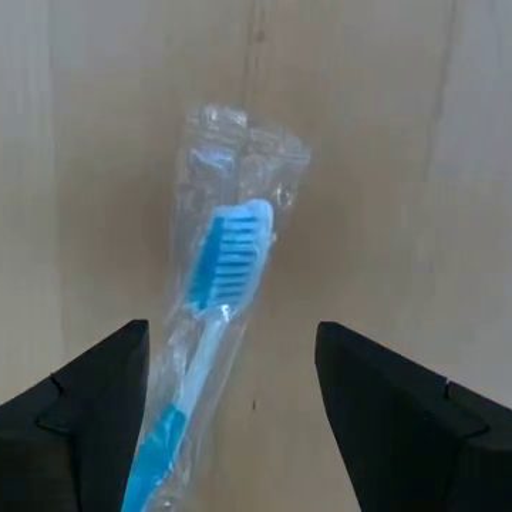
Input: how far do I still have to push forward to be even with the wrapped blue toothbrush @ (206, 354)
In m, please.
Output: About 0.018m.
